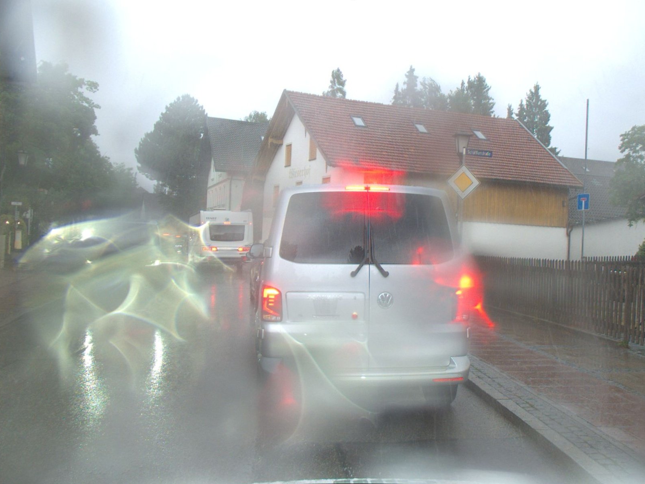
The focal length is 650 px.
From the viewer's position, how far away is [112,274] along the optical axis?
16.1 m

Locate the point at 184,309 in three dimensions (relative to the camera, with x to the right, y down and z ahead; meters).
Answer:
(-2.93, 1.36, 13.99)

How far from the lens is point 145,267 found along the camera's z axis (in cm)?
1635

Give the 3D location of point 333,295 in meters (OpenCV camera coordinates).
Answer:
(0.09, 0.41, 5.24)

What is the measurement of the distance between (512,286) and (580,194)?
13722 millimetres

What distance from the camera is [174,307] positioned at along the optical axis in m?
14.3

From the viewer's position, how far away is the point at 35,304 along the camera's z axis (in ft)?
45.3

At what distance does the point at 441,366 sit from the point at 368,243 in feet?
3.69

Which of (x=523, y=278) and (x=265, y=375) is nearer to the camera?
(x=265, y=375)

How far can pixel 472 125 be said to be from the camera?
39623mm

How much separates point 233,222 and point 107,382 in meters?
21.6

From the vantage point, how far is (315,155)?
3541cm

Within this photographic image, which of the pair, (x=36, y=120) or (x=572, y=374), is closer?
(x=572, y=374)

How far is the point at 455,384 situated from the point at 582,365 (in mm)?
2849

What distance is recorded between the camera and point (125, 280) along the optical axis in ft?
53.0

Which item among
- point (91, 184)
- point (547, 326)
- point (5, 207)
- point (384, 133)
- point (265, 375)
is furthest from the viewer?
point (91, 184)

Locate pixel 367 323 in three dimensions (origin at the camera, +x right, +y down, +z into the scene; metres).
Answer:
(0.36, 0.62, 5.19)

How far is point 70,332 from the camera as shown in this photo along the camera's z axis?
10666mm

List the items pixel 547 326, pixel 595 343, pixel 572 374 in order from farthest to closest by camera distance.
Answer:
pixel 547 326 > pixel 595 343 > pixel 572 374

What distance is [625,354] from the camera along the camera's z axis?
8338 mm

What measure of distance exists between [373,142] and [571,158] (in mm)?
12157

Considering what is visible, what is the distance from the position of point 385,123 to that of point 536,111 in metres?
22.5

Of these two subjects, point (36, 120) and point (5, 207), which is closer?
point (36, 120)
